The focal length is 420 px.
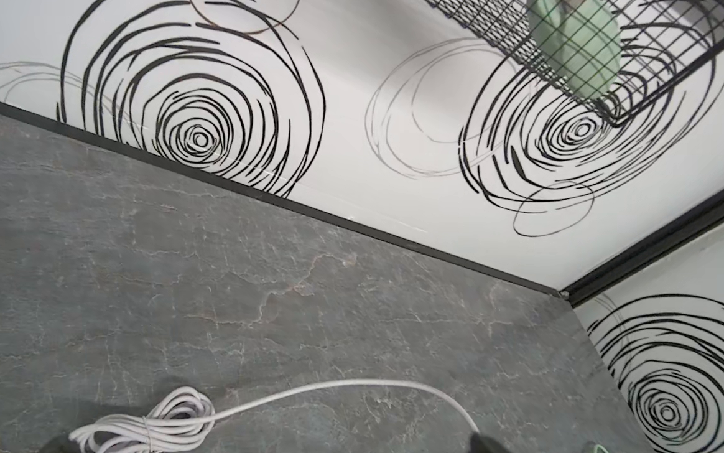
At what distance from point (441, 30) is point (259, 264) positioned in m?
0.315

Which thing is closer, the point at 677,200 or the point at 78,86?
the point at 78,86

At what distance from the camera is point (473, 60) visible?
52.1 centimetres

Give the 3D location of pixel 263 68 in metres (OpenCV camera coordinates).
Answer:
(-0.115, -0.169, 0.461)

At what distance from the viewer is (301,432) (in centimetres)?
37.3

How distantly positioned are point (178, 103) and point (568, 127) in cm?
51.2

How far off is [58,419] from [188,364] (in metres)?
0.104

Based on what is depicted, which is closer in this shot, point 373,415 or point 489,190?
point 373,415

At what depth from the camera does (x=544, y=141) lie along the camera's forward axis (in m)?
0.634

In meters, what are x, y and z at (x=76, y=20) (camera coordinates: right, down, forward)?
(-0.291, -0.197, 0.371)

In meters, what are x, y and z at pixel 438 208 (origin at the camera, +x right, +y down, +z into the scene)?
(0.110, -0.027, 0.680)

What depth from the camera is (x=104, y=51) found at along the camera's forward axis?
1.303ft

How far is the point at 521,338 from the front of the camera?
69.2 centimetres

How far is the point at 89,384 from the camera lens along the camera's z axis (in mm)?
282

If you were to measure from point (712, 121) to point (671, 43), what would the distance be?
0.166 meters

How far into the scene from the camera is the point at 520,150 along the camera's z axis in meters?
0.637

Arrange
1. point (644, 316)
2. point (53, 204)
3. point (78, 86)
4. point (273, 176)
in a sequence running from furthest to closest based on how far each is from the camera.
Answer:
point (644, 316) > point (273, 176) > point (78, 86) > point (53, 204)

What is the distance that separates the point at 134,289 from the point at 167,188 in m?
0.131

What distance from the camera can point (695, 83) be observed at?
2.011 feet

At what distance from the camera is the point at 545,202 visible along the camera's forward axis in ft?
2.375

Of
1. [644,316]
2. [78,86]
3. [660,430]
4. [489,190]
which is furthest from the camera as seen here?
[644,316]

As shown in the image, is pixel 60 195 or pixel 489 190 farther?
pixel 489 190

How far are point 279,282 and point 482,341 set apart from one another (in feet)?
1.039
